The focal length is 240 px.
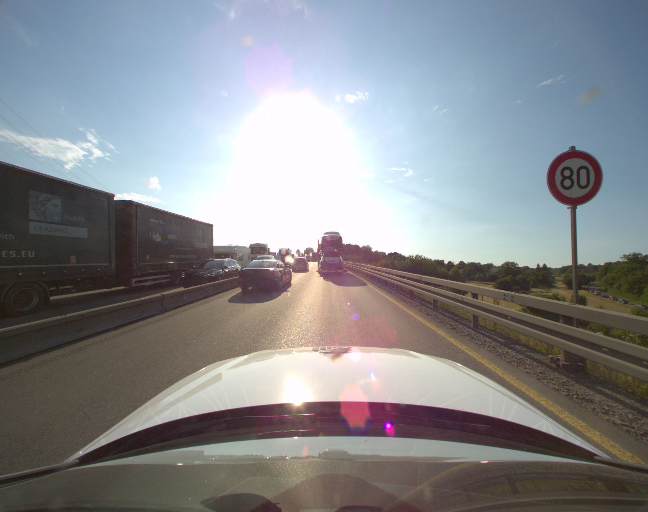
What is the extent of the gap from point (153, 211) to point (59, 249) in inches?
183

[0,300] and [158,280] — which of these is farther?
[158,280]

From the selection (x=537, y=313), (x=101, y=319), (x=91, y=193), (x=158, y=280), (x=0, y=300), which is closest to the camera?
(x=101, y=319)

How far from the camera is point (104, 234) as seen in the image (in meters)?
8.99

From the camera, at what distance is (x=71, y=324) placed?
4.54m

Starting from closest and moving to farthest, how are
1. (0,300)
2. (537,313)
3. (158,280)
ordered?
(0,300) < (158,280) < (537,313)

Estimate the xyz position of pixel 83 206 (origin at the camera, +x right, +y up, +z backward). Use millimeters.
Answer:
(-8341, 1630, -8255)

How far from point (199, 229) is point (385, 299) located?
43.5ft

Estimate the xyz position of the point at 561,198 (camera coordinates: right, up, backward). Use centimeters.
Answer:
(320, 76, -333)

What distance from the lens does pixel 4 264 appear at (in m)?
6.17

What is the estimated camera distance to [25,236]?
6.64m

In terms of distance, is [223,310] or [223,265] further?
[223,265]

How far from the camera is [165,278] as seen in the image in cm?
1288

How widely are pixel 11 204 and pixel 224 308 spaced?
6.04 m

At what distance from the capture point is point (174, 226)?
1334cm

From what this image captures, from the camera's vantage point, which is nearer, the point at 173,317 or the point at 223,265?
the point at 173,317

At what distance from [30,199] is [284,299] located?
25.3 ft

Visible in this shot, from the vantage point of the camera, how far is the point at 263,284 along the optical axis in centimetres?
975

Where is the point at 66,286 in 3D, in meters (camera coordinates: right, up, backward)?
(-9.18, -1.09, -8.49)

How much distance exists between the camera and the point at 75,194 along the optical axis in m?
8.02

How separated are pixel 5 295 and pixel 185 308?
4216mm

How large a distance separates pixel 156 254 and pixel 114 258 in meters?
2.21

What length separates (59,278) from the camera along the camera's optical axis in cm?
744
